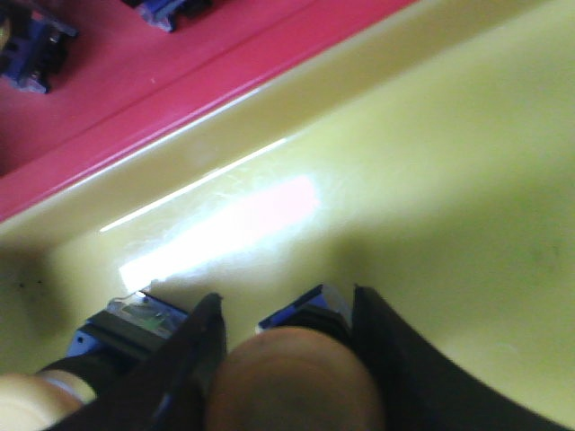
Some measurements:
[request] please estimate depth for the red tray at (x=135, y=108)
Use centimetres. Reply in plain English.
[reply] Estimated at 14.6 centimetres.
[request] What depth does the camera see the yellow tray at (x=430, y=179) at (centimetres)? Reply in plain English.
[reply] 16.0 centimetres or so.
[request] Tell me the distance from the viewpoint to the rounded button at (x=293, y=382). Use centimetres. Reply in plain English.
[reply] Depth: 8.3 centimetres.
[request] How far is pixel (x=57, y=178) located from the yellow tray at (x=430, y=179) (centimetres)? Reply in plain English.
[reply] Looks like 13.1 centimetres.
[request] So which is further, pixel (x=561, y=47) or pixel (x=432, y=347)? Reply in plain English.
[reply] Probably pixel (x=561, y=47).
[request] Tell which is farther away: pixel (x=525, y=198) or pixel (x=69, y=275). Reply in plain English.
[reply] Pixel (x=69, y=275) is further away.
